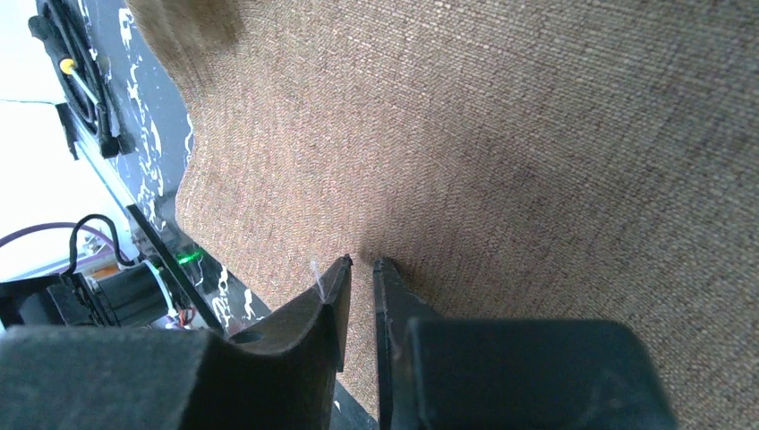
Operator: Where is the napkin at pixel column 501, row 134 left-right relative to the gripper fingers, and how far in millimeters? Tell me briefly.
Robot: About 39 mm to the right.
Operator: Range to the napkin at pixel column 501, row 134 in millimeters? Tell me briefly.
Robot: 99 mm, roughly.
